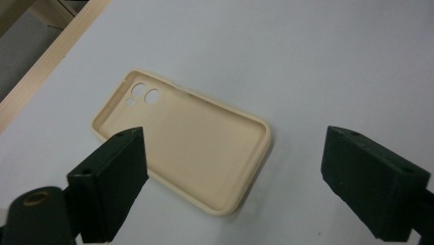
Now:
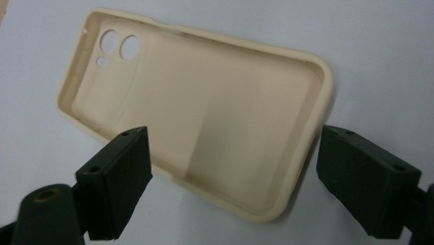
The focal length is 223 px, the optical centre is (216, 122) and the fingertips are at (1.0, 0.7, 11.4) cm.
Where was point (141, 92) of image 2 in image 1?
[153, 126]
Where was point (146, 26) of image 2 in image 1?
[167, 85]
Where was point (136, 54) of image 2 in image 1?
[155, 101]
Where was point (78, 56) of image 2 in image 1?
[114, 96]
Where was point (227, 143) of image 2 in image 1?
[205, 165]
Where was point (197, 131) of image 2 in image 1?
[186, 155]
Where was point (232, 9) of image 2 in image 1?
[222, 86]
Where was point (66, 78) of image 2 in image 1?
[102, 108]
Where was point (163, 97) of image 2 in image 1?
[167, 131]
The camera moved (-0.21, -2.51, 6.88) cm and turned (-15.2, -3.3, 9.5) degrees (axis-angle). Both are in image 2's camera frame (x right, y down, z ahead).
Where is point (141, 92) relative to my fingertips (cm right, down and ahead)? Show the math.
Match in image 1: (153, 126)
Lens distortion: small
Corrected for the turn = (153, 126) rotated by (15.2, 3.3, -9.5) degrees = (162, 76)
Parallax in x = 162 - 141 = 21 px
Pixels from centre = 162 - 216 = -54 px
Depth = (focal length * move right - pixels from centre * move ahead) / parallax = (223 * (-0.21) - (-54) * 6.88) / 21 = (-46.83 - (-371.52)) / 21 = 324.69 / 21 = 15.5 cm
Right of the camera = (x - centre x) * depth / focal length = (141 - 216) * 15.5 / 223 = -5.2 cm
Down from the camera = (y - centre y) * depth / focal length = (92 - 122) * 15.5 / 223 = -2.1 cm
From the fingertips = (right, down, depth) - fingertips = (-5.2, -2.1, 15.5) - (1.0, 0.7, 11.4) = (-6.2, -2.8, 4.1) cm
Would the fingertips close on that exact spot? no
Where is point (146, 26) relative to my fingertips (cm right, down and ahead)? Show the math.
Match in image 1: (167, 85)
Lens distortion: small
Corrected for the turn = (167, 85) rotated by (15.2, 3.3, -9.5) degrees = (166, 29)
Parallax in x = 166 - 146 = 20 px
Pixels from centre = 166 - 216 = -50 px
Depth = (focal length * move right - pixels from centre * move ahead) / parallax = (223 * (-0.21) - (-50) * 6.88) / 20 = (-46.83 - (-344)) / 20 = 297.17 / 20 = 14.9 cm
Right of the camera = (x - centre x) * depth / focal length = (146 - 216) * 14.9 / 223 = -4.7 cm
Down from the camera = (y - centre y) * depth / focal length = (26 - 122) * 14.9 / 223 = -6.4 cm
From the fingertips = (right, down, depth) - fingertips = (-4.7, -6.4, 14.9) - (1.0, 0.7, 11.4) = (-5.7, -7.1, 3.5) cm
Would the fingertips close on that exact spot? no
